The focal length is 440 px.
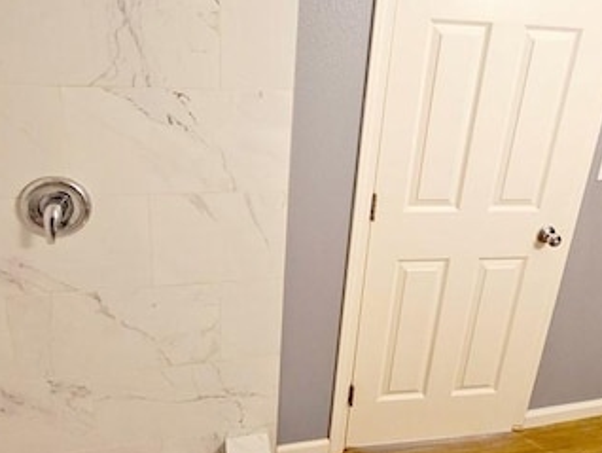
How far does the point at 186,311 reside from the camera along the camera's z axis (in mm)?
1247

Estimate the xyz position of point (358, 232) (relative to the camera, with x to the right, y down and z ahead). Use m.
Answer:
(0.18, 0.01, 1.38)

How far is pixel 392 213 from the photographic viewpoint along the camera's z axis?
1.40m

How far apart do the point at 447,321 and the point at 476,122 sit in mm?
715

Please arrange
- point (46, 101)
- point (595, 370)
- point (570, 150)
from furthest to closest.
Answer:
point (595, 370), point (570, 150), point (46, 101)

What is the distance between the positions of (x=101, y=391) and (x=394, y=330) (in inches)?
36.8

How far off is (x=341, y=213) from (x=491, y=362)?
88 centimetres

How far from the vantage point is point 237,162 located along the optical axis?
43.6 inches

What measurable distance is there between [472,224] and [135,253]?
1045mm

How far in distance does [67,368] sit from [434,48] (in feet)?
4.43

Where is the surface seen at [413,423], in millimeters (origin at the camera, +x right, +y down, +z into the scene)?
(434, 730, 1759)

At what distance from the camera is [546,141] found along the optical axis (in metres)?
1.38

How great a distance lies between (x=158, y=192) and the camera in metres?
1.10

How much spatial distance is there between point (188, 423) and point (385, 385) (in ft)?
2.30

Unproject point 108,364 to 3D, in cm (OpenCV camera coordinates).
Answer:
(-52, 36, 127)

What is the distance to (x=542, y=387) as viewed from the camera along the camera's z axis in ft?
6.01

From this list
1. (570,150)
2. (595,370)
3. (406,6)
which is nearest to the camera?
(406,6)

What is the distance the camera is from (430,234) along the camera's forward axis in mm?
1447

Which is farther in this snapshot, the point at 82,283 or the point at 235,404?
the point at 235,404

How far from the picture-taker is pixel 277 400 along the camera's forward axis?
1.48m

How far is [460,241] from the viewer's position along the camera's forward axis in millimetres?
1477

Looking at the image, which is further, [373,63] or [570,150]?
[570,150]

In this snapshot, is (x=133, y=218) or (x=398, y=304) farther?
(x=398, y=304)
